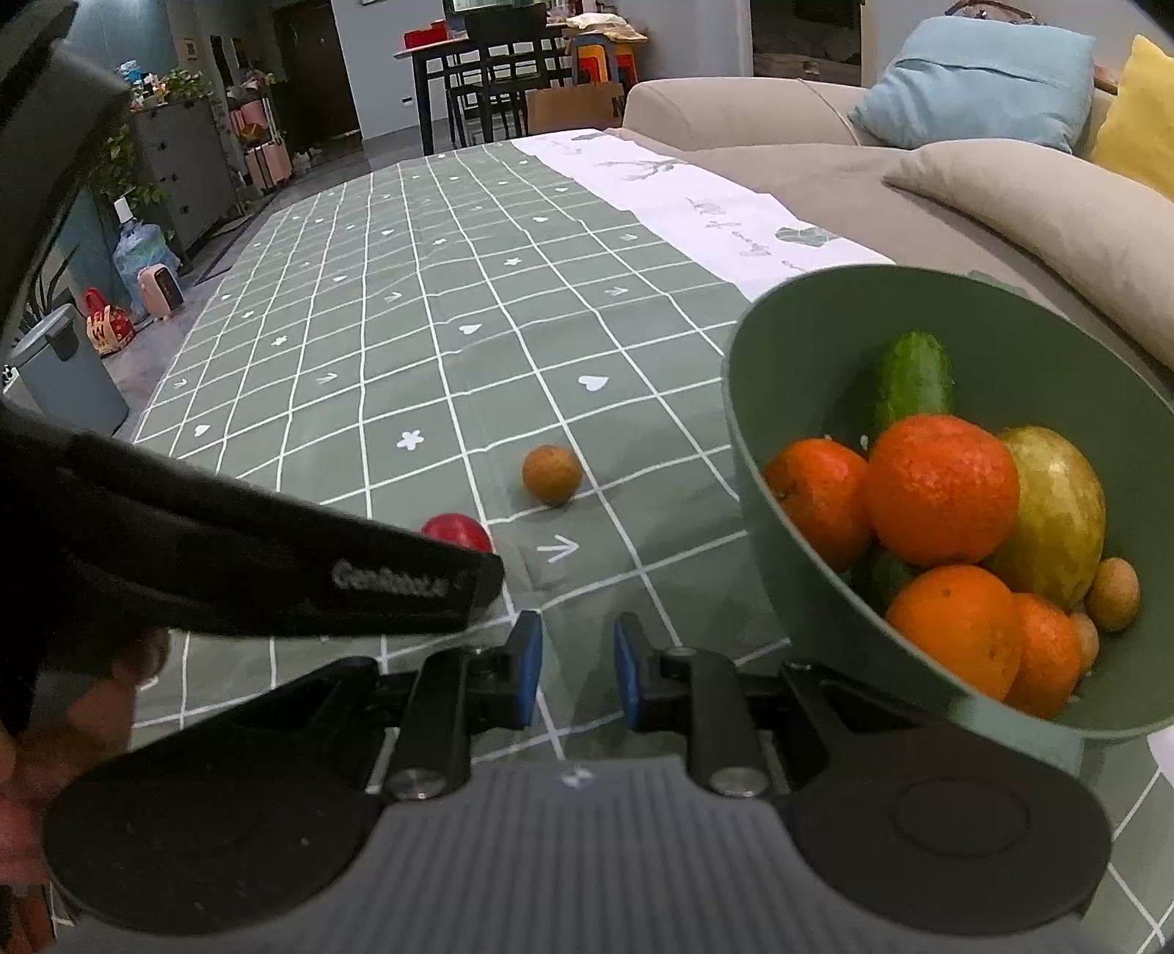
> In a horizontally flipped print of this photo, which half, right or left, should you tell a friend to check for the part of the green bowl located at [808, 346]?
Left
> Were the cucumber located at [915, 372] exchanged with an item placed at the very middle of the picture, in which direction, left or right, would the item be carried?
Right
> If I push the cucumber from its right side, will it move toward the centre or away from the centre of the photo?
Toward the centre
> Turned upside down by a half turn, would the image show the green bowl located at [808, 346] in its left half?
Yes
